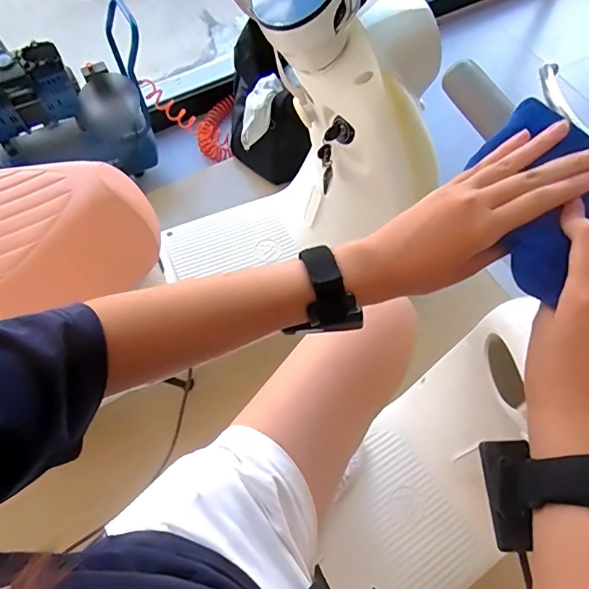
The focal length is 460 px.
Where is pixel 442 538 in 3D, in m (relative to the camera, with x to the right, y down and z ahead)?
(0.265, 0.439, 0.827)

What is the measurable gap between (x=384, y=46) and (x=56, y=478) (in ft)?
3.56

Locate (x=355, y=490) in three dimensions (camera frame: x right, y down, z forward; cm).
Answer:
(11.8, 37.8, 88.6)

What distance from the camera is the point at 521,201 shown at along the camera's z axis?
30.6 cm

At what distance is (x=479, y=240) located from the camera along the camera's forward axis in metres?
0.31

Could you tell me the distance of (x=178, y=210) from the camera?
59.11 inches

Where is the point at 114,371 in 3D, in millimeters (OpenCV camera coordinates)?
(-116, 50, 297)

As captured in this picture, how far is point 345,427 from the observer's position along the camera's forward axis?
1.783ft

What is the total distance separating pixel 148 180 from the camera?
1583mm

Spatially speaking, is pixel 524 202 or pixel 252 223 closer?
pixel 524 202

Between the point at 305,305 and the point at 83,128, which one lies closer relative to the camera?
the point at 305,305

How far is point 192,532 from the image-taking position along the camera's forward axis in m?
0.42

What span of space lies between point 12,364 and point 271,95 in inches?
50.93

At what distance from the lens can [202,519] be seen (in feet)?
1.41

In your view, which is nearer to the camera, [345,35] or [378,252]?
[378,252]

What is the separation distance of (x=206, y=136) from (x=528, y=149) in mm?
1401

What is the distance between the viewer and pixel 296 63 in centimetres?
66.0

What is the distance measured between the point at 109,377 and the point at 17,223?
0.50 metres

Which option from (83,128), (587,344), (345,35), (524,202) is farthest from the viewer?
(83,128)

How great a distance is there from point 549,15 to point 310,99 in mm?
2247

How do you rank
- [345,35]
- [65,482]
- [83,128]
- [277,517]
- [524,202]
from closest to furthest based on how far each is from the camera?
[524,202] < [277,517] < [345,35] < [65,482] < [83,128]

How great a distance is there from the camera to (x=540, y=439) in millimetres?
285

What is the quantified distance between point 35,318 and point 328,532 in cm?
75.9
